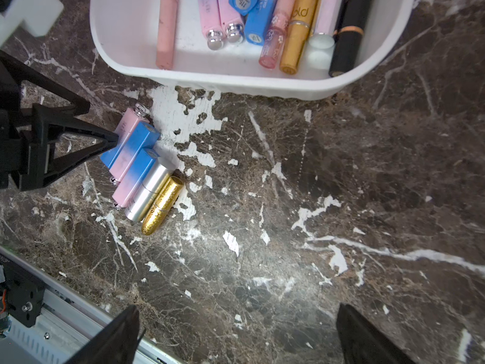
Using column numbers that increase to the right, is the column of the pink gloss tube located at (279, 23) the bigger number compared with the gold glitter tube located at (165, 200)? Return JSON. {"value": "yes"}
If this photo were rotated a full 360 degrees, would the gold glitter tube located at (165, 200) end up to the left or right of the pink gloss tube located at (279, 23)? Return JSON. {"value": "left"}
